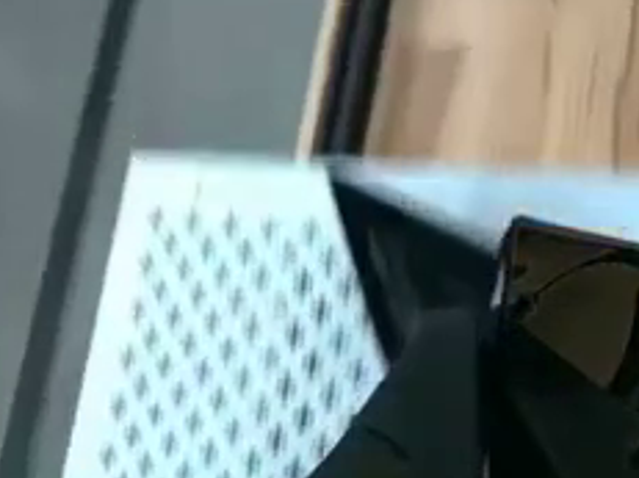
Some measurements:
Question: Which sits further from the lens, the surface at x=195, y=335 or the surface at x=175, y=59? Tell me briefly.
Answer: The more distant is the surface at x=175, y=59.

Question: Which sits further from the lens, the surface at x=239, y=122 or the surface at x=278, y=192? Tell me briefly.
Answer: The more distant is the surface at x=239, y=122.

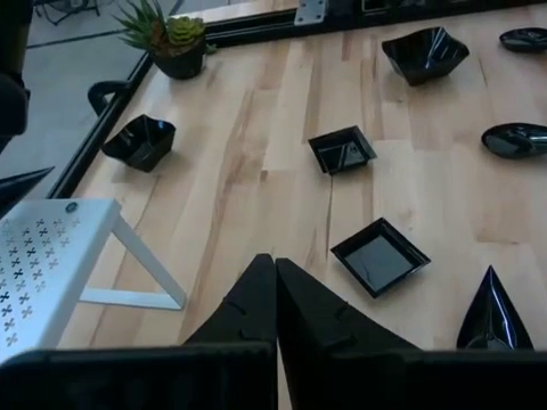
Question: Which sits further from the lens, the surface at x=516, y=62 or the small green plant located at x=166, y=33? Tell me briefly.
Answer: The more distant is the small green plant located at x=166, y=33.

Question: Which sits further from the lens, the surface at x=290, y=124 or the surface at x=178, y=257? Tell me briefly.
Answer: The more distant is the surface at x=290, y=124.

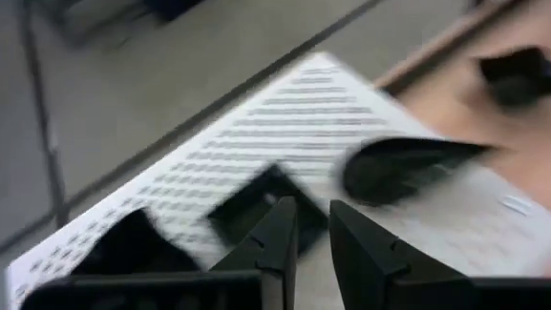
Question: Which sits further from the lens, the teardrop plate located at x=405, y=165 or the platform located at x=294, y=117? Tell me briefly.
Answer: The more distant is the platform.

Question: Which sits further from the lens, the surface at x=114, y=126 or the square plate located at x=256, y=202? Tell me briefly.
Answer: The more distant is the surface at x=114, y=126.

